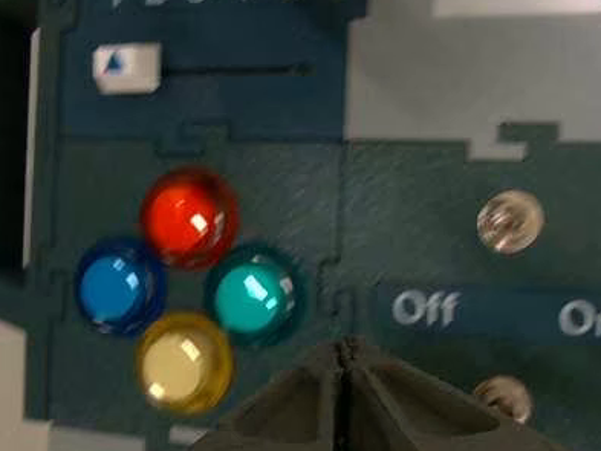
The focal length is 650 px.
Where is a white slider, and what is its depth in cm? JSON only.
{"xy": [124, 66], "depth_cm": 20.4}
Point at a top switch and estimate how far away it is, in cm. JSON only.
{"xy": [511, 220], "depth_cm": 18.9}
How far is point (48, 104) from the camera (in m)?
0.226
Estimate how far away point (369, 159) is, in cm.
20.0
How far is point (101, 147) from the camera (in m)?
0.221
